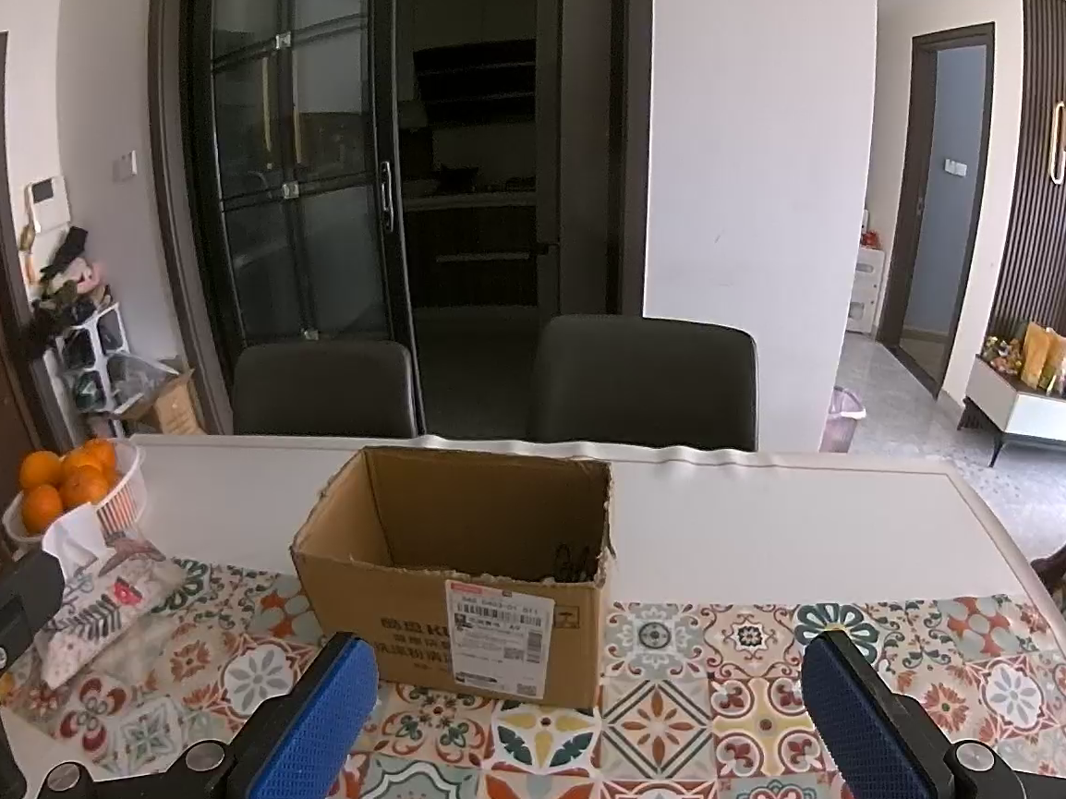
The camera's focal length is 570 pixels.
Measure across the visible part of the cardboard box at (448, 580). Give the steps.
True size ≈ 20.5 cm
Edges: (441, 687), (457, 452)
Size in the image = √((457 - 441)² + (687 - 452)²) = 236 px
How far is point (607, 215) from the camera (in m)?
1.589
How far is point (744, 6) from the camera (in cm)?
102.6
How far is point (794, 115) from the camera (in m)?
1.190
